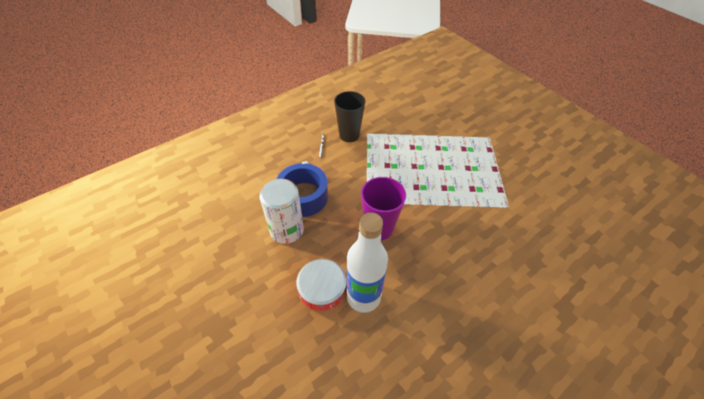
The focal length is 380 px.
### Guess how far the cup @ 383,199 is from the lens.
The cup @ 383,199 sits about 736 mm away.

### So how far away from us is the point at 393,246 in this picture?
The depth is 737 mm.

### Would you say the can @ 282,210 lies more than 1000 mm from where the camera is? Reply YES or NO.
NO

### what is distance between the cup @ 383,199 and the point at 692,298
Close to 576 mm.

